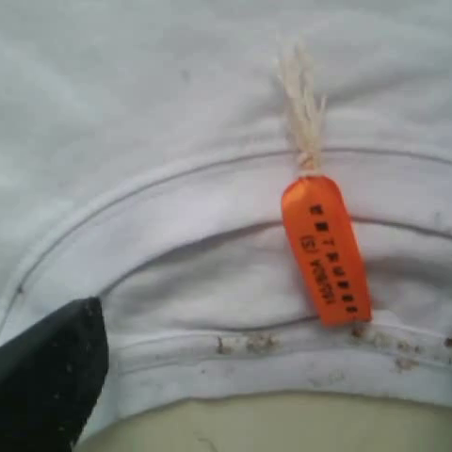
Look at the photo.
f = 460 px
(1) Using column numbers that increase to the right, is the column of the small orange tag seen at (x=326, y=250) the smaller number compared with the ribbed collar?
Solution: no
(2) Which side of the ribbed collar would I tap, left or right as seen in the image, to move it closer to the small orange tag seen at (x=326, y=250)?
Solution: left
